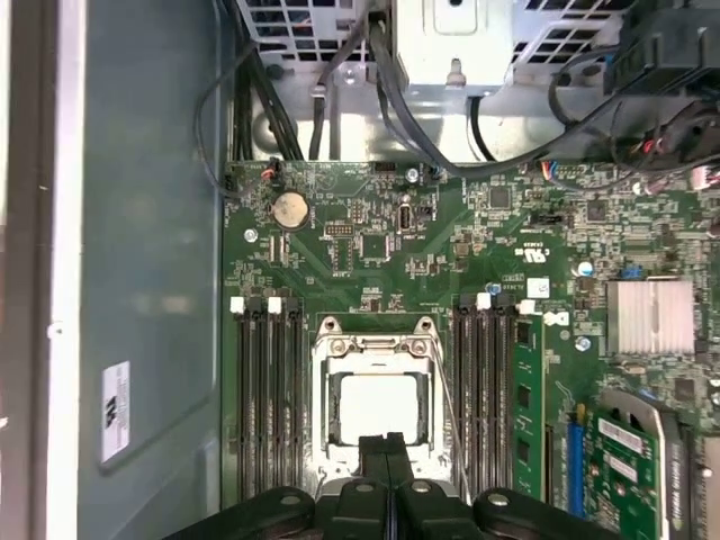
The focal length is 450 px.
Does the gap between the lens and the cpu cover @ (329, 367) exceed 0.2 meters? Reply YES or NO.
YES

Which has the lower depth value, the green memory module @ (525, 405) or pixel (54, 216)?
pixel (54, 216)

Would you say pixel (694, 44) or pixel (99, 137) is farther from the camera?
pixel (694, 44)

Length of the straight line joining the green memory module @ (525, 405) and pixel (21, 115), in m? Roughly is fine.
0.24 meters

Which is nearer to the camera, would you say: pixel (441, 195) or pixel (21, 115)?
pixel (21, 115)

Let me check the distance from the cpu cover @ (329, 367) to pixel (441, 195). I need it in m. Roughly is fine.
0.12 meters

How far back from the lens is pixel (624, 394), in m? Roughly is fine.
0.22 meters

Distance of pixel (72, 149) from the lens, in m? Roughly is fine.
0.11 meters

